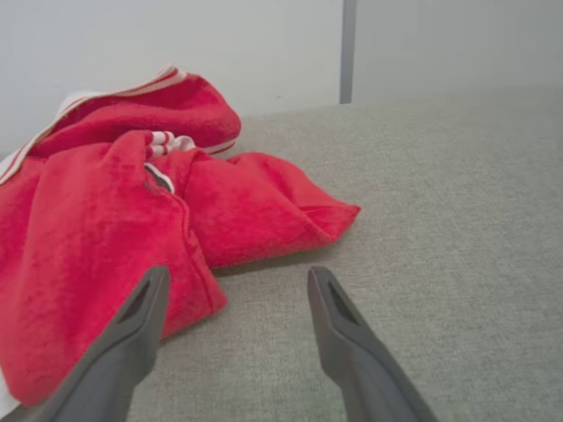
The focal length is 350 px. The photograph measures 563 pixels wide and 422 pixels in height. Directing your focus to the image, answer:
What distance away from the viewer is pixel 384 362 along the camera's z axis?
0.079 meters

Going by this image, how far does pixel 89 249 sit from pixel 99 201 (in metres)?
0.022

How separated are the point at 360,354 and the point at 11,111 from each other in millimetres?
636

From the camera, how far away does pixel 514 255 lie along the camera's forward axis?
19.2cm

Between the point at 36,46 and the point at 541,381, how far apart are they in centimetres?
62.8

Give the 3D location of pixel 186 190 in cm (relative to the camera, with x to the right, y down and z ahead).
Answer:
(-5.0, -1.1, 18.1)

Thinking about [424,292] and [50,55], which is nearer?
[424,292]

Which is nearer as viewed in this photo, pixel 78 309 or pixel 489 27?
pixel 78 309

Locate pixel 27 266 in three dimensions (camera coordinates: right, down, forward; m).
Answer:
(-0.105, 0.023, 0.132)

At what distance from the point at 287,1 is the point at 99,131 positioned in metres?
0.401

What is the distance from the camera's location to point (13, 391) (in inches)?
4.72

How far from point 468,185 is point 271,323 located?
0.161m

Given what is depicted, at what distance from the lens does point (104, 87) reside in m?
0.504

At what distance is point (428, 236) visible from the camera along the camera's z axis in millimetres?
203

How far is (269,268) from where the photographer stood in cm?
18.8

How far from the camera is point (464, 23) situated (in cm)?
57.9

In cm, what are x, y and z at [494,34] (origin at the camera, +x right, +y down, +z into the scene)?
(33.3, -27.9, 59.2)

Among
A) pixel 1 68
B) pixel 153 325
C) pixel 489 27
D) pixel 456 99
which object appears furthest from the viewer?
pixel 489 27

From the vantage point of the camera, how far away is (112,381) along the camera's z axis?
67 mm

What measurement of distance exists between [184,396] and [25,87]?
557 mm

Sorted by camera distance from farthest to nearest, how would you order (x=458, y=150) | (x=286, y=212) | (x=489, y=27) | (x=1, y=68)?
(x=489, y=27)
(x=1, y=68)
(x=458, y=150)
(x=286, y=212)

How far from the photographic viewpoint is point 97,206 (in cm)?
14.2
